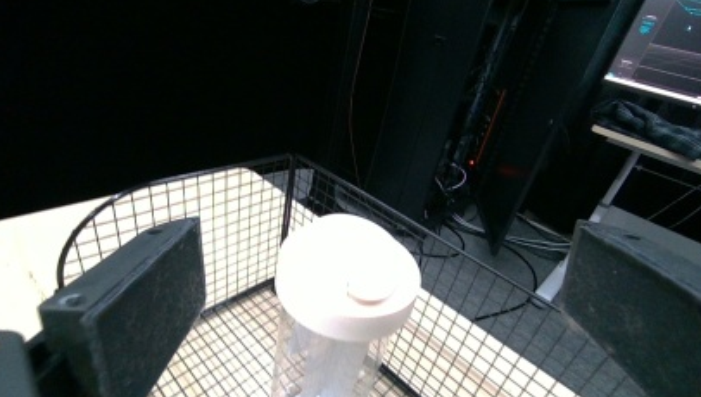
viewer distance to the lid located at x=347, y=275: 20.0 centimeters
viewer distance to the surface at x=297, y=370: 22.8 centimeters
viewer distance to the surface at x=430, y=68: 151.2 centimeters
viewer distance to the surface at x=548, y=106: 145.1 centimeters
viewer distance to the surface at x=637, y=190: 159.1 centimeters
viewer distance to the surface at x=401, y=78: 159.9 centimeters
